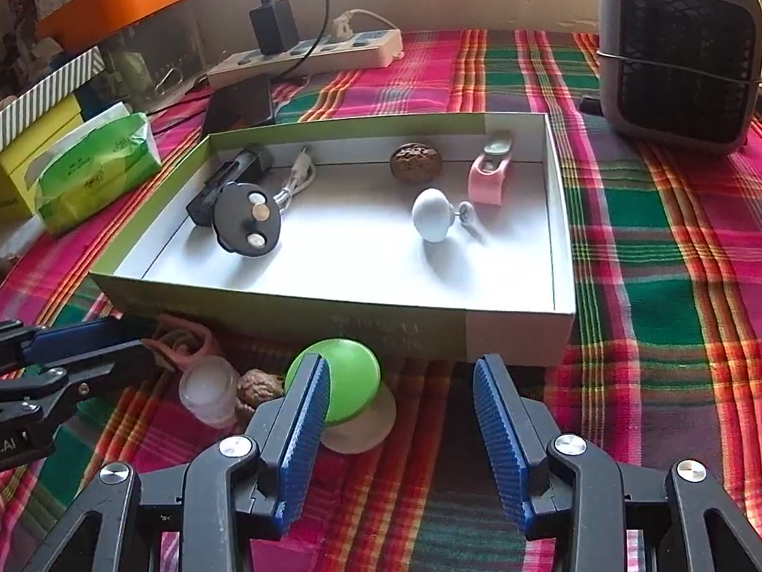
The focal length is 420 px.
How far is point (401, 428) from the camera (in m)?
0.148
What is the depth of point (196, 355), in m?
0.164
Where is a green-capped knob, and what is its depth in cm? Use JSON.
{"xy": [343, 396], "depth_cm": 12.8}
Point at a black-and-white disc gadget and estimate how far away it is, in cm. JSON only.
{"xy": [248, 220], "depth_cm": 22.2}
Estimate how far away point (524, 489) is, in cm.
7.0
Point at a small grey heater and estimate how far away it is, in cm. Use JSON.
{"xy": [681, 55], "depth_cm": 19.5}
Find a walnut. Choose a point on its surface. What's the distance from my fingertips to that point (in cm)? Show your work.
Where the fingertips would meet: at (401, 375), depth ≈ 12.9 cm
Walnut: at (416, 162), depth ≈ 23.3 cm
Ahead = object depth − fingertip depth = 23.3 − 12.9 = 10.4 cm
Right of the fingertips ≈ 0.9 cm
Down from the fingertips ≈ -9.1 cm
Distance = √(ahead² + right² + down²) = √(10.4² + 0.9² + (-9.1)²) = 13.8 cm
